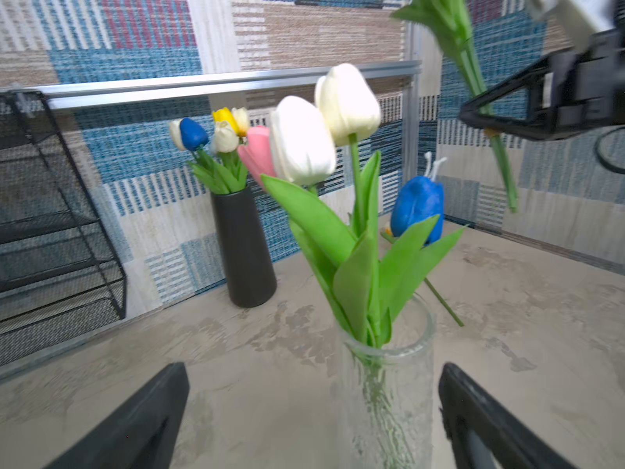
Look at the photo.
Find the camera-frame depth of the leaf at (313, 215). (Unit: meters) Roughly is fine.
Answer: Maybe 0.13 meters.
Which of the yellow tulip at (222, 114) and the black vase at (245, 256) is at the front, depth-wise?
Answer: The yellow tulip is nearer.
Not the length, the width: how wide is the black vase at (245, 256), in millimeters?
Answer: That'd be about 81 millimeters.
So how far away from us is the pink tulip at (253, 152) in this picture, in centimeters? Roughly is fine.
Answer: I'd estimate 15 centimeters.
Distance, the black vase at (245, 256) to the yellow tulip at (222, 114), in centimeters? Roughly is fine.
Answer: approx 22 centimeters
